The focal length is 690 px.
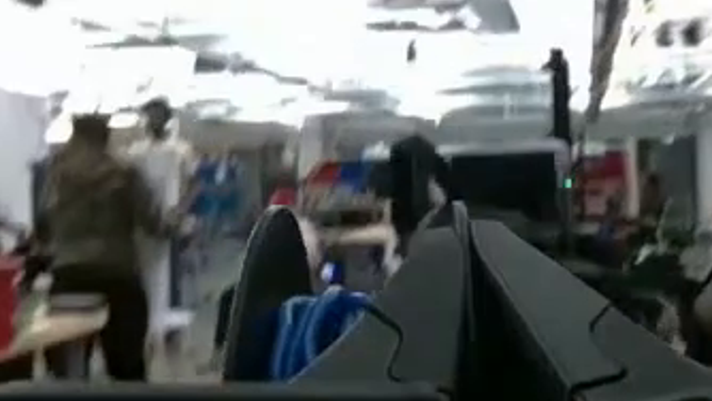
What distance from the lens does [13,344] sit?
5.689ft

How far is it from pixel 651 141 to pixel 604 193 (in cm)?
55.5

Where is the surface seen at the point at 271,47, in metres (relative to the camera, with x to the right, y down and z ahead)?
(-0.694, -1.279, 5.742)

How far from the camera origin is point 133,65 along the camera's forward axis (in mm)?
5600

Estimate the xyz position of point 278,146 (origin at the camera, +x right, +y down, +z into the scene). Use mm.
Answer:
(-640, -466, 5845)

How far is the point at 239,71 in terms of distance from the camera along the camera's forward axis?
228.12 inches

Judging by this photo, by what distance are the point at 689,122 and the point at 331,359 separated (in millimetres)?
5854

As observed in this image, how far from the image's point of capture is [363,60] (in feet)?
18.707

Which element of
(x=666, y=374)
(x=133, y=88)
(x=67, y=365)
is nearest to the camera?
(x=666, y=374)

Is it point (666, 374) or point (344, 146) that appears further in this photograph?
point (344, 146)

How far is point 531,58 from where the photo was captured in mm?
5461

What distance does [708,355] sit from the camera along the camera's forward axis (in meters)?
2.135

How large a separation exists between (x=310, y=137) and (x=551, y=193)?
5.586 meters

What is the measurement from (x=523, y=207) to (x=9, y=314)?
1673 millimetres

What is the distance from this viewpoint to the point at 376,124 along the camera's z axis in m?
5.781

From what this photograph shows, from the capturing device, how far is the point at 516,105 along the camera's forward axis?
18.189 feet

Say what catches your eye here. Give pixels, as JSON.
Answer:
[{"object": "spool", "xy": [278, 303]}]
